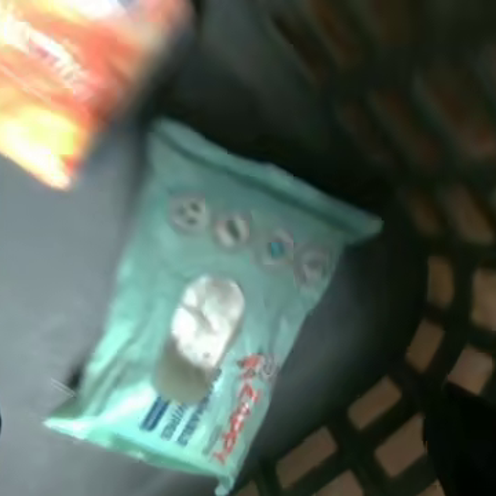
TCP correction for the shiny orange-red wrapper near (37, 66) (centimetres; count left and down as positive): [5.4, -6.2]
gripper advance needed to reach the shiny orange-red wrapper near (37, 66) (centimetres): 8.3
